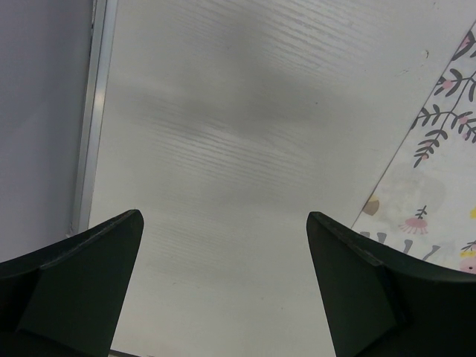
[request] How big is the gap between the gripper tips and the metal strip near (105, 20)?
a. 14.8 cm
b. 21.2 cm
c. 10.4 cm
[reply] a
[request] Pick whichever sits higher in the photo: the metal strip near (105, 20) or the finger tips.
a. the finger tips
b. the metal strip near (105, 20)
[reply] b
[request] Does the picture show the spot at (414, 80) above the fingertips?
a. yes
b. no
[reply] a
